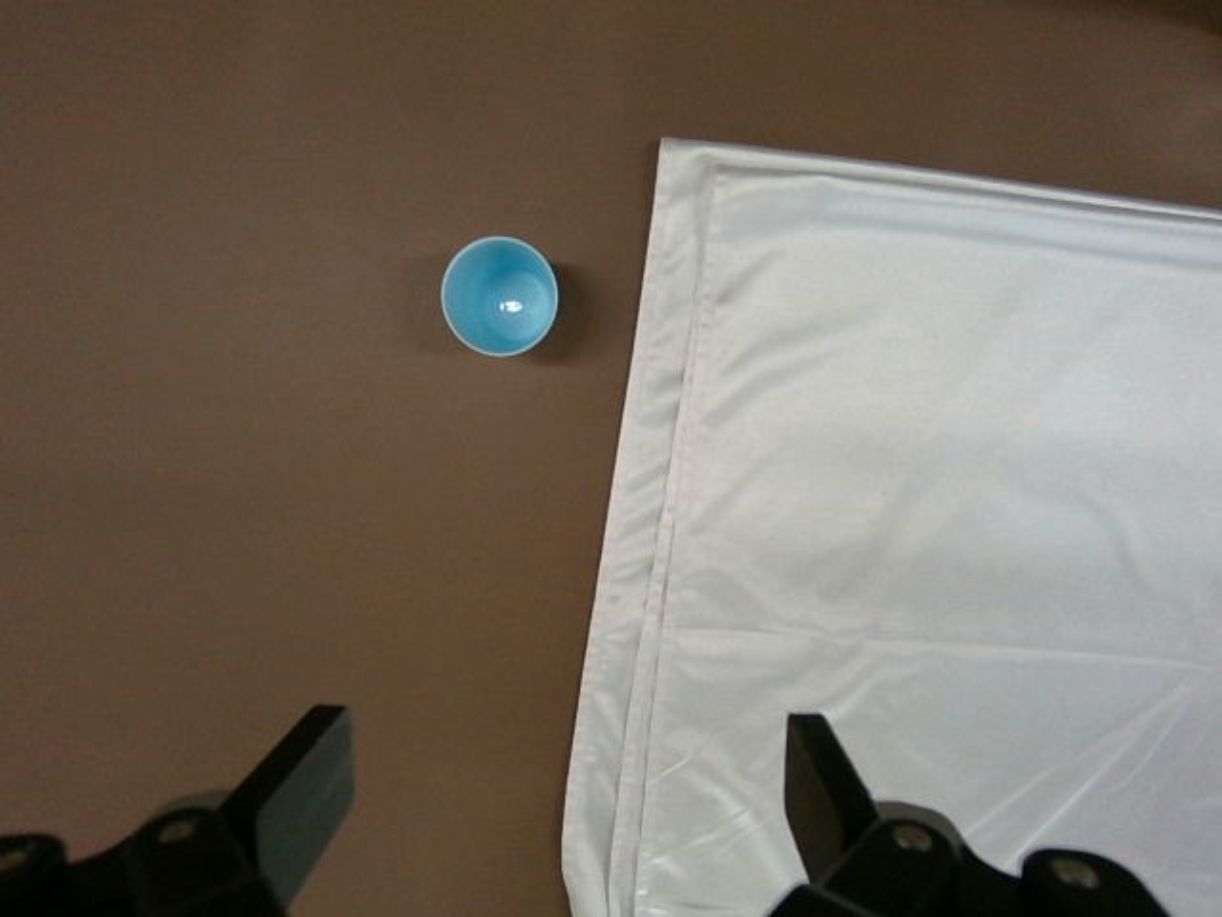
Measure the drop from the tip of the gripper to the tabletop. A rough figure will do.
I'd estimate 0.42 m.

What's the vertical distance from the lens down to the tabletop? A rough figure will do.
It's 0.57 m up.

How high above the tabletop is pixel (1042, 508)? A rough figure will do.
It's 0.00 m up.

